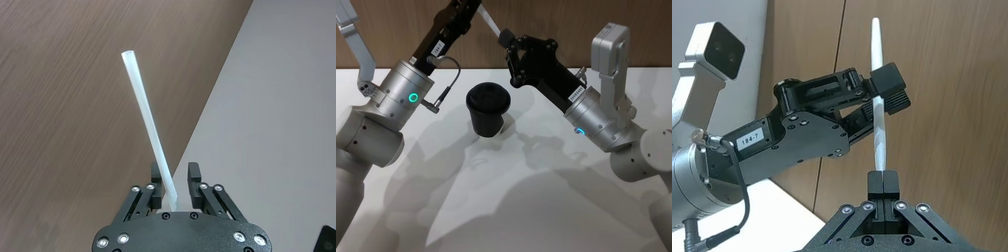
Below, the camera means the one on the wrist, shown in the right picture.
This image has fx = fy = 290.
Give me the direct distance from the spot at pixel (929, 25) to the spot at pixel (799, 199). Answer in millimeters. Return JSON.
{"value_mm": 512}
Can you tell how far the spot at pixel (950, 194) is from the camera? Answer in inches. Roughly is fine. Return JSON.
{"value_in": 16}
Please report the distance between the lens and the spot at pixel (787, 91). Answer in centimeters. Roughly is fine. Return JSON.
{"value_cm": 18}
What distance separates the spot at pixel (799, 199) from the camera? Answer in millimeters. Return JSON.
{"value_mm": 733}
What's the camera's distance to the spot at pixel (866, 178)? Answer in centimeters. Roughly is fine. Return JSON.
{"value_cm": 55}
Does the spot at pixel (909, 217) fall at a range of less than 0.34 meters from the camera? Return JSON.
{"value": true}
